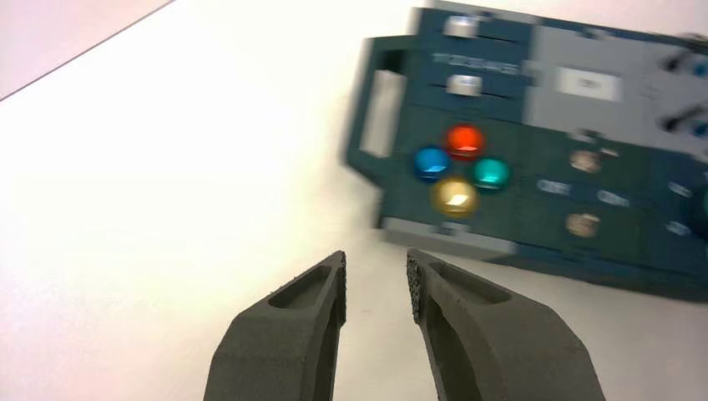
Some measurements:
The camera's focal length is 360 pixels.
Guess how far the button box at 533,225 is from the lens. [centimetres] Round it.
~28 cm

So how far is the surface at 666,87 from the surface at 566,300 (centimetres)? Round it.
~21 cm

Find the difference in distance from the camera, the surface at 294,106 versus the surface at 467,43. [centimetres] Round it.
~7 cm

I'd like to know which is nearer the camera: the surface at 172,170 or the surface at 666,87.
the surface at 666,87

